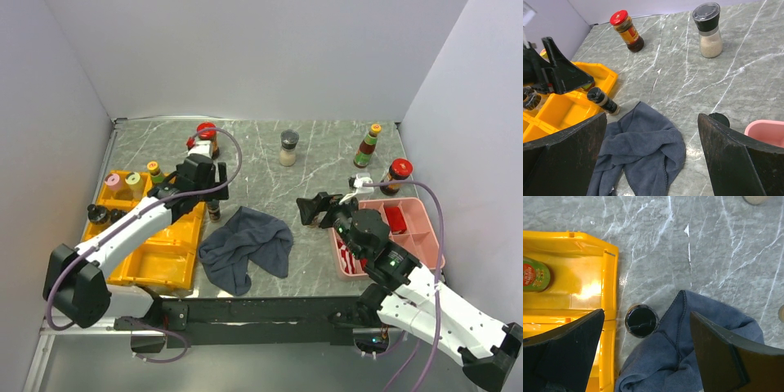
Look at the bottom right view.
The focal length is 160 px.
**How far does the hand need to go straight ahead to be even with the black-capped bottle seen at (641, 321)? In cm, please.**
1.6 cm

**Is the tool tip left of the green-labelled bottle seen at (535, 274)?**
no

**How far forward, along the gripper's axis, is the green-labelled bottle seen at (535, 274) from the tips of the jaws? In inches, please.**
3.1 in

